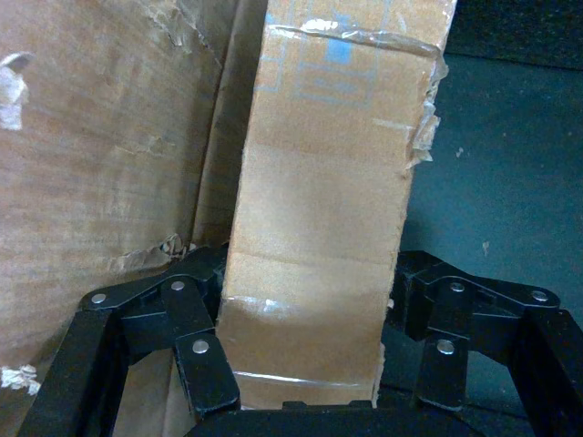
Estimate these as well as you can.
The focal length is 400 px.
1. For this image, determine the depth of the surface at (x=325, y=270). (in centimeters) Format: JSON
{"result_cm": 12.8}
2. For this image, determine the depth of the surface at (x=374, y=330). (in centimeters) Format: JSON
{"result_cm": 13.0}
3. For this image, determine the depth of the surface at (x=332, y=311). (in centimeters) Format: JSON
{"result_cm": 12.9}
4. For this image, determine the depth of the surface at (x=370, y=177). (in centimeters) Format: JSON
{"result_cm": 12.6}
